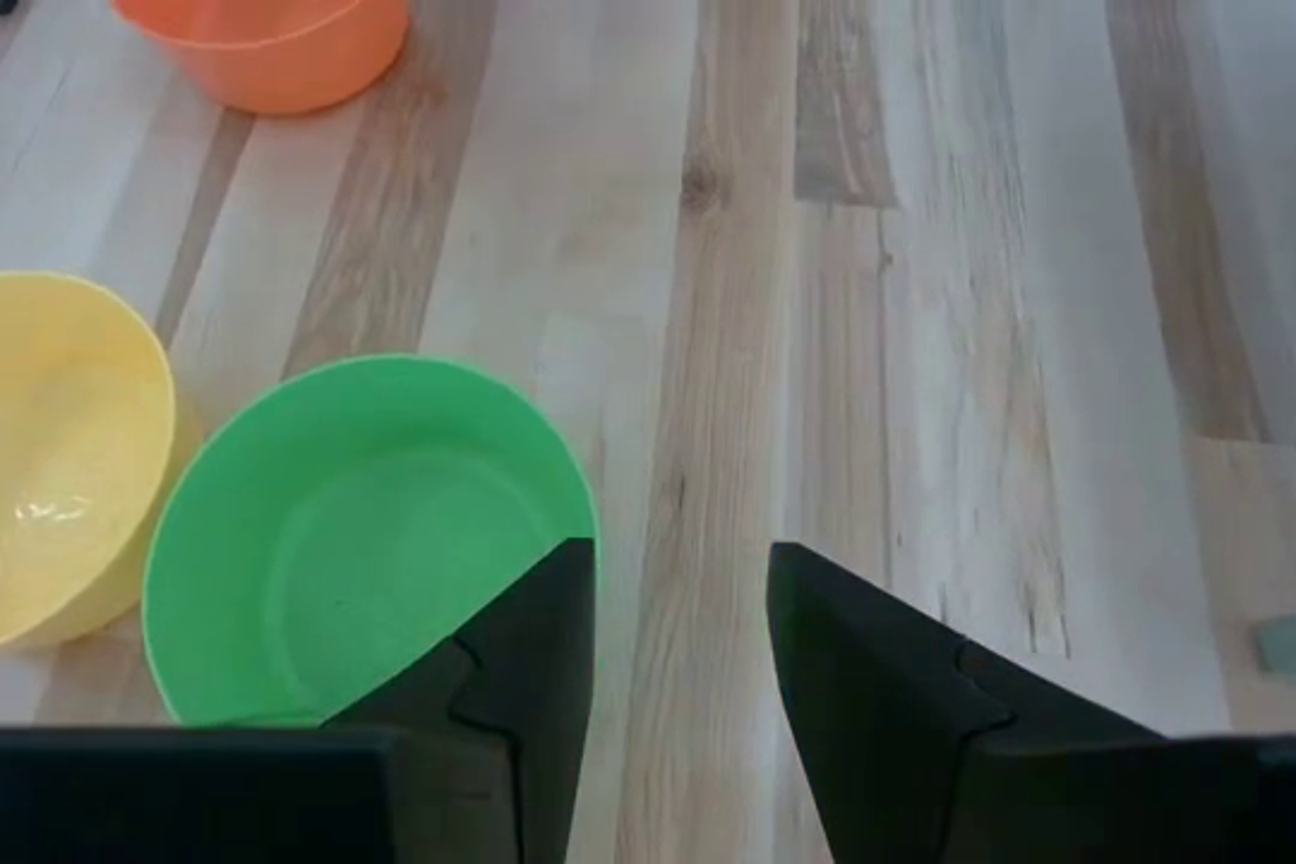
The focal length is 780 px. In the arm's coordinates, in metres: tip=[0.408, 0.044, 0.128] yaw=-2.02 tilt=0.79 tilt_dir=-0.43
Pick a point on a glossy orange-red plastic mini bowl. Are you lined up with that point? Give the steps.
Glossy orange-red plastic mini bowl: pixel (282, 56)
Where the gripper would land if lowered vertically: (656, 691)
Error right in the image ~ -0.134 m
Error up in the image ~ 0.216 m
Image right, in the arm's axes = (cos(yaw), sin(yaw)) = (cos(-2.02), sin(-2.02)) = (-0.434, -0.901)
Image up, in the arm's axes = (-sin(yaw), cos(yaw)) = (0.901, -0.434)
Move = error right * image right + error up * image up = -0.134 * (-0.434, -0.901) + 0.216 * (0.901, -0.434) = (0.253, 0.027) m
Goal = tip + move = (0.408, 0.044) + (0.253, 0.027) = (0.661, 0.071) m
Distance to move = sqrt(0.253**2 + 0.027**2) = 0.254 m
Lined up (within 0.02 m)? 0.254 >= 0.02, so no
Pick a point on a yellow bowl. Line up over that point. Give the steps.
Yellow bowl: pixel (15, 428)
Where the gripper would land if lowered vertically: (656, 691)
Error right in the image ~ -0.221 m
Error up in the image ~ 0.086 m
Image right, in the arm's axes = (cos(yaw), sin(yaw)) = (cos(-2.02), sin(-2.02)) = (-0.434, -0.901)
Image up, in the arm's axes = (-sin(yaw), cos(yaw)) = (0.901, -0.434)
Move = error right * image right + error up * image up = -0.221 * (-0.434, -0.901) + 0.086 * (0.901, -0.434) = (0.173, 0.162) m
Goal = tip + move = (0.408, 0.044) + (0.173, 0.162) = (0.581, 0.206) m
Distance to move = sqrt(0.173**2 + 0.162**2) = 0.237 m
Lined up already (within 0.02 m)? 0.237 >= 0.02, so no
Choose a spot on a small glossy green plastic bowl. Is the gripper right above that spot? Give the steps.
Small glossy green plastic bowl: pixel (382, 490)
Where the gripper would land if lowered vertically: (656, 691)
Error right in the image ~ -0.089 m
Error up in the image ~ 0.063 m
Image right, in the arm's axes = (cos(yaw), sin(yaw)) = (cos(-2.02), sin(-2.02)) = (-0.434, -0.901)
Image up, in the arm's axes = (-sin(yaw), cos(yaw)) = (0.901, -0.434)
Move = error right * image right + error up * image up = -0.089 * (-0.434, -0.901) + 0.063 * (0.901, -0.434) = (0.095, 0.053) m
Goal = tip + move = (0.408, 0.044) + (0.095, 0.053) = (0.503, 0.097) m
Distance to move = sqrt(0.095**2 + 0.053**2) = 0.109 m
Lined up (within 0.02 m)? 0.109 >= 0.02, so no
